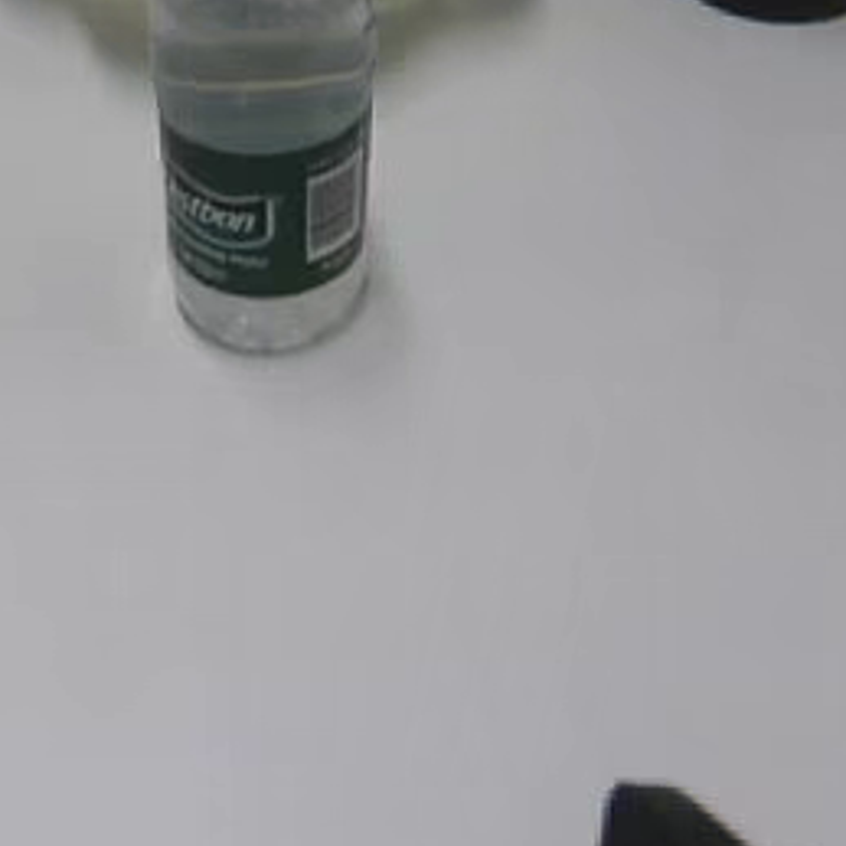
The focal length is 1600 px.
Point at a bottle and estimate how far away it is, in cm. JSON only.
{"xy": [266, 34], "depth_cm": 39.1}
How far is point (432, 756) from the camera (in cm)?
38.9
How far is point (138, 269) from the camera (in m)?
0.50
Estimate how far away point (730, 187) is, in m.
0.51
